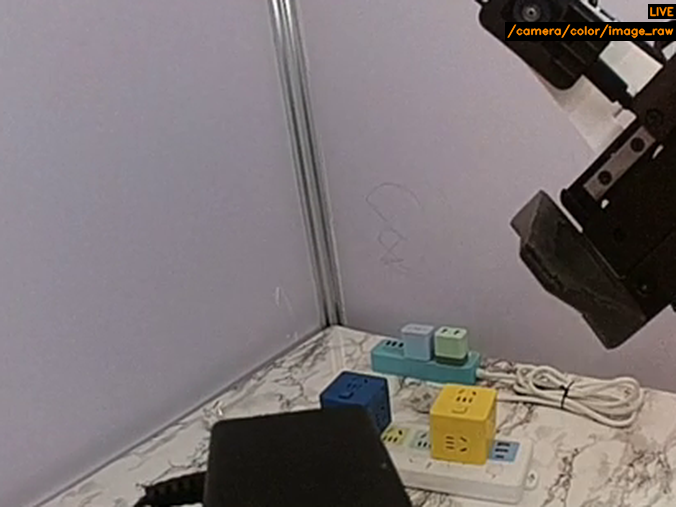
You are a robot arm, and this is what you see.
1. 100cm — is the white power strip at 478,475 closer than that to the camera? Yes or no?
yes
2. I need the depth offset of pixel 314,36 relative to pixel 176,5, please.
around 14.1cm
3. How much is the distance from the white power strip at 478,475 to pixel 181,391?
around 45.4cm
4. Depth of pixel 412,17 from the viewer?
around 74.5cm
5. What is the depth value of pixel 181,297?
around 76.6cm
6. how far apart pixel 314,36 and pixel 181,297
around 46.6cm
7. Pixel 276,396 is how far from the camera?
around 77.4cm
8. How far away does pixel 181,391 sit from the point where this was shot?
around 77.3cm
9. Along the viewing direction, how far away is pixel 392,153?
around 84.3cm
